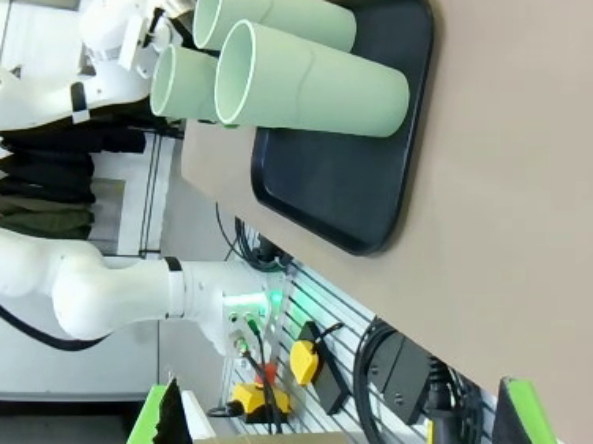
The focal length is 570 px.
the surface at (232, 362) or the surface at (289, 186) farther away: The surface at (232, 362).
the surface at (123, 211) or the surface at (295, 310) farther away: The surface at (123, 211).
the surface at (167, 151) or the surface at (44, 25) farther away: The surface at (167, 151).
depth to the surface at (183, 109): 65.9 centimeters.
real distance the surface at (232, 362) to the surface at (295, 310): 19.2 centimeters.
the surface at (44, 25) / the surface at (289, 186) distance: 382.8 centimeters.
